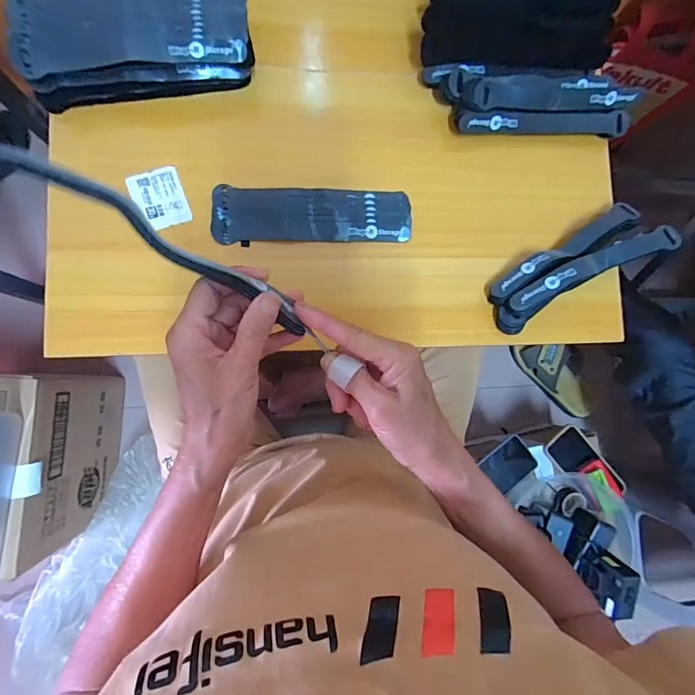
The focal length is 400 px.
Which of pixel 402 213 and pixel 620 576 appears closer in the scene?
pixel 402 213

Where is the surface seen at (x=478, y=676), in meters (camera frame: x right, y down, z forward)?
(0.057, 0.144, 0.173)

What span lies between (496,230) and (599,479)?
0.552 meters

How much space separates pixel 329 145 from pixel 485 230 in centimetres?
19.5

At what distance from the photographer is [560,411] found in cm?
93.0

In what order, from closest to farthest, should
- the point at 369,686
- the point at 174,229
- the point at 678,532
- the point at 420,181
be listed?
the point at 369,686
the point at 174,229
the point at 420,181
the point at 678,532

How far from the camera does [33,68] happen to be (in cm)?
34.7

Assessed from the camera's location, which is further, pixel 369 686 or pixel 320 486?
pixel 320 486

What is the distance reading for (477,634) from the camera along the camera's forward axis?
0.626 feet

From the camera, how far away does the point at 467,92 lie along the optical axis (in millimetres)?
403

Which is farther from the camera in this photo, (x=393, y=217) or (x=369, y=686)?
(x=393, y=217)

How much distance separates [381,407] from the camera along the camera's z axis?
0.840 ft

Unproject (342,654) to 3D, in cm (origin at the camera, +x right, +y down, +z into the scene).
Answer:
(-0.2, 14.0, 18.1)

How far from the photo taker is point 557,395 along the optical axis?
0.923 m

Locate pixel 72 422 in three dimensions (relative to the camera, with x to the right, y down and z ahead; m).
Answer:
(-0.461, 0.125, 0.664)

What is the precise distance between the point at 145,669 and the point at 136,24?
48.9 centimetres

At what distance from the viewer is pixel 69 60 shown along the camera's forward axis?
0.356 m

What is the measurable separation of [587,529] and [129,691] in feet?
2.456

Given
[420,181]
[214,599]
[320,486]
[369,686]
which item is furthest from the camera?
[420,181]

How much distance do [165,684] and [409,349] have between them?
216mm

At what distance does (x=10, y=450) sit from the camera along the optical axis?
0.551 m

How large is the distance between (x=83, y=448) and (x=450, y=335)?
668 mm

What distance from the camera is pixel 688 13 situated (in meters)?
0.695
